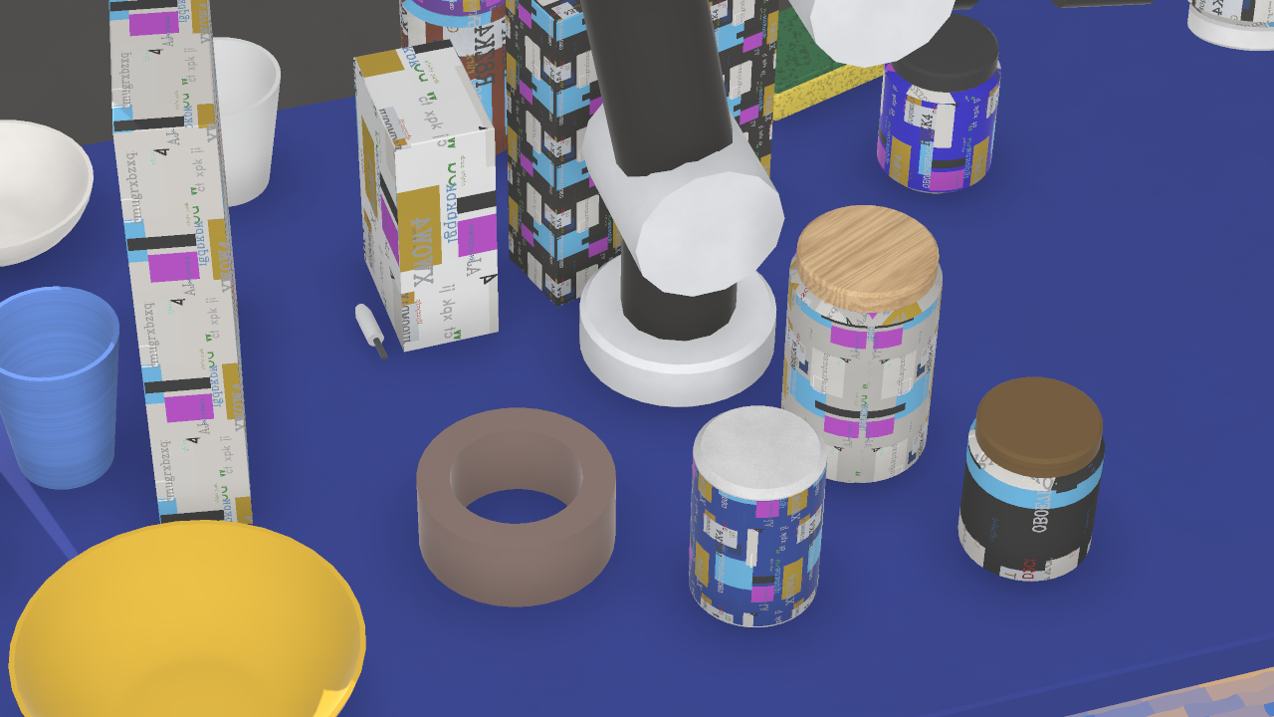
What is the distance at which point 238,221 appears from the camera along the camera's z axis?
6.857 ft

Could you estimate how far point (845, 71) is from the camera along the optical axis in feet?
7.16

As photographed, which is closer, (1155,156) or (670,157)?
(670,157)

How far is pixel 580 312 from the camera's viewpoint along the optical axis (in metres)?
1.98

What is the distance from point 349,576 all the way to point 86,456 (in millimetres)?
174

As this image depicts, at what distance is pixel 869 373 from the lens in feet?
6.08

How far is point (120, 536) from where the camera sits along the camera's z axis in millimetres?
1801

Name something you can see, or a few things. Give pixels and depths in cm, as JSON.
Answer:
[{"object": "jar", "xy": [942, 110], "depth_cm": 206.6}]

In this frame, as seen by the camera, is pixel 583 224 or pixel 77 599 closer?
pixel 77 599

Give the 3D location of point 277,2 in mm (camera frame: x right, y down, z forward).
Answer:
(-282, -278, 2539)

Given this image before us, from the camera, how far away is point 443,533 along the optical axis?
182.7cm

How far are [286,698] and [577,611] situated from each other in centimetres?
17.5

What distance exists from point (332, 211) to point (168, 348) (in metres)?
0.33

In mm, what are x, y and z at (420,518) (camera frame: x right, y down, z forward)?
(-124, 91, 1852)

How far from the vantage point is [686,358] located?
6.391 feet

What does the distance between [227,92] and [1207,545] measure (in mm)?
700

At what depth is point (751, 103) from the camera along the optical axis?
2.03 m

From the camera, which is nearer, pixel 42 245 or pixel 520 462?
pixel 520 462
